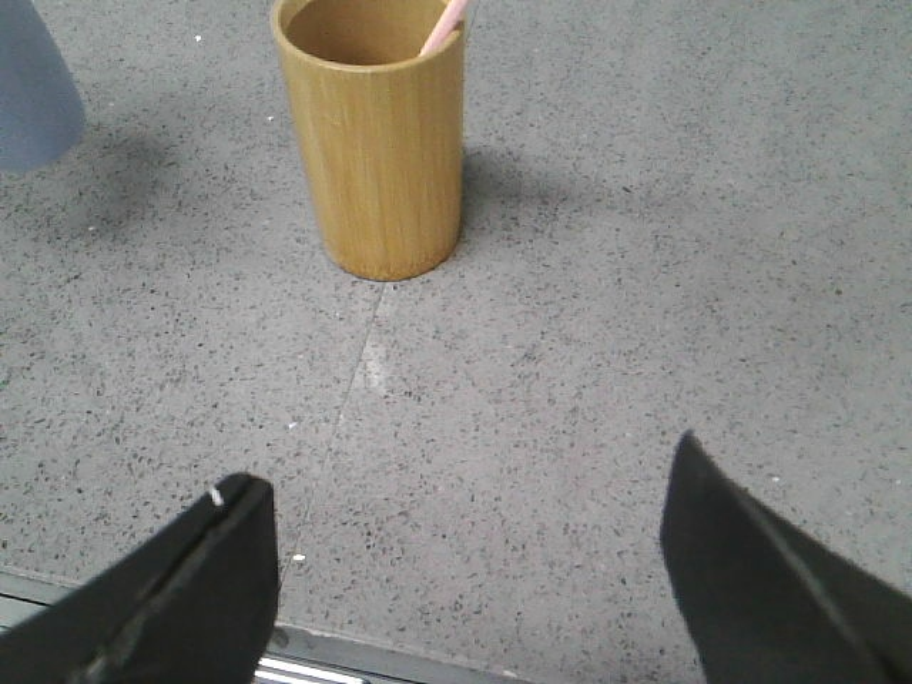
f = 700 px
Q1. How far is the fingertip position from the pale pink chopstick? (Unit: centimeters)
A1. 23

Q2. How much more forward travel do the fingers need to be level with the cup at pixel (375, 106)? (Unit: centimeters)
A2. 20

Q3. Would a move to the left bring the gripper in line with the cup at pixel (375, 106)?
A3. yes

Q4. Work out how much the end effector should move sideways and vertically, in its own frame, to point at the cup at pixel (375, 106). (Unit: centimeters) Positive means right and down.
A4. -4, -5

